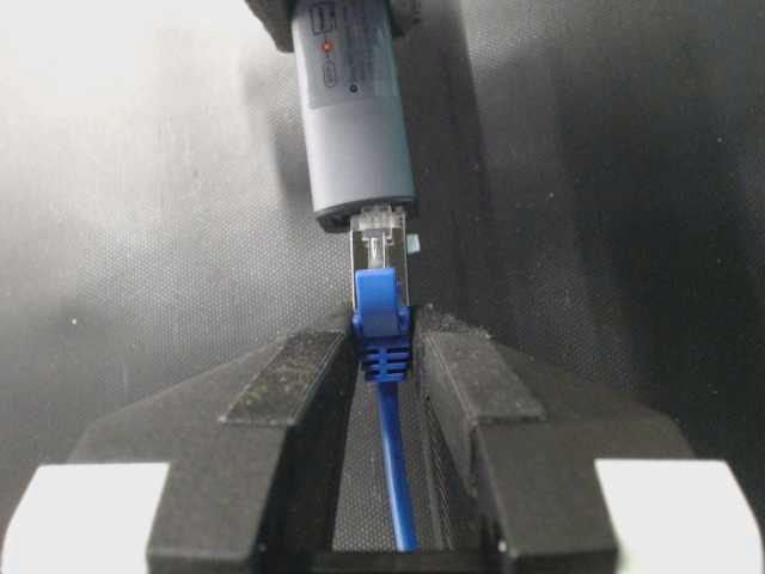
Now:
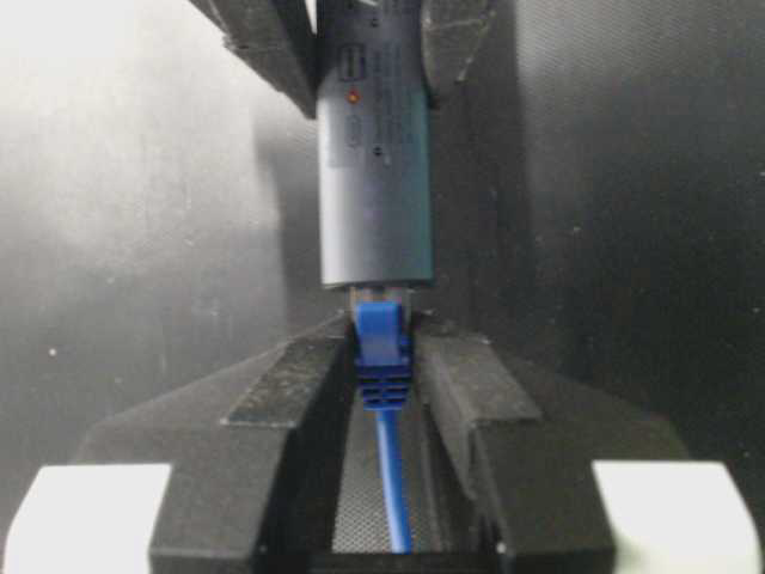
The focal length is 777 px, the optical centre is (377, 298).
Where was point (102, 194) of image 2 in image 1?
[122, 179]
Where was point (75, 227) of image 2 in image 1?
[98, 210]
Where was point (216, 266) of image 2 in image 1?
[227, 239]
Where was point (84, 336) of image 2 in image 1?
[106, 308]
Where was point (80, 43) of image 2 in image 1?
[104, 47]
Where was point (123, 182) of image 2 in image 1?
[142, 168]
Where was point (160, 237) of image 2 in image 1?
[175, 216]
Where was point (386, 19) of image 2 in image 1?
out of view
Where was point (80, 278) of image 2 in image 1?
[103, 255]
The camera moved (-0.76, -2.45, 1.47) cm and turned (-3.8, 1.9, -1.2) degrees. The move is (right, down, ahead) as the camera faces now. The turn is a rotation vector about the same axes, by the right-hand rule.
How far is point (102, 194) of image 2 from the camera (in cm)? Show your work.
In image 1: (122, 179)
Lens distortion: small
Without the rotation = (122, 179) rotated by (3.8, -1.9, 1.2) degrees = (93, 118)
Disparity in y = 118 - 194 = -76 px
Pixels from centre = 118 - 298 = -180 px
Depth = (focal length * move down - pixels from centre * move ahead) / disparity = (777 * (-2.45) - (-180) * 1.47) / (-76) = (-1903.65 - (-264.6)) / (-76) = -1639.05 / (-76) = 21.6 cm
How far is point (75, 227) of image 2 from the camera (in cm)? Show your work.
In image 1: (98, 210)
Lens distortion: small
Without the rotation = (98, 210) rotated by (3.8, -1.9, 1.2) degrees = (68, 150)
Disparity in y = 150 - 227 = -77 px
Pixels from centre = 150 - 298 = -148 px
Depth = (focal length * move down - pixels from centre * move ahead) / disparity = (777 * (-2.45) - (-148) * 1.47) / (-77) = (-1903.65 - (-217.56)) / (-77) = -1686.09 / (-77) = 21.9 cm
